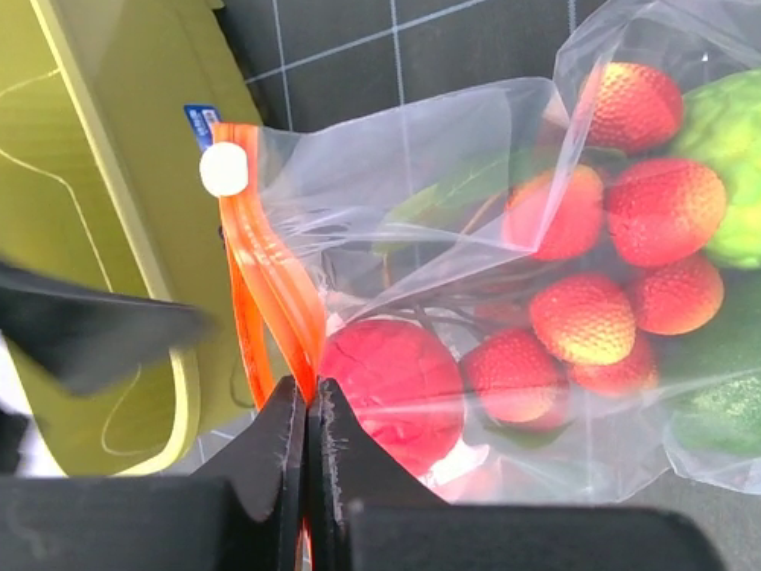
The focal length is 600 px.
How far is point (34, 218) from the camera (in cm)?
55.9
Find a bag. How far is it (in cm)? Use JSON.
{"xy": [542, 277], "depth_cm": 28.6}
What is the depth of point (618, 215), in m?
0.274
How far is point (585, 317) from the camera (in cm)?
27.7
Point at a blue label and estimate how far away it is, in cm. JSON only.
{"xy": [201, 114], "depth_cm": 39.1}
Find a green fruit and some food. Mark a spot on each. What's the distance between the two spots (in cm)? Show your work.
Green fruit: pixel (741, 127), depth ≈ 25.1 cm
Food: pixel (668, 203), depth ≈ 26.1 cm
Gap across the image ≈ 4.0 cm
Depth gap = 26.1 - 25.1 = 1.0 cm
Distance = sqrt(gap across the image^2 + depth gap^2) = sqrt(4.0^2 + 1.0^2) = 4.1 cm
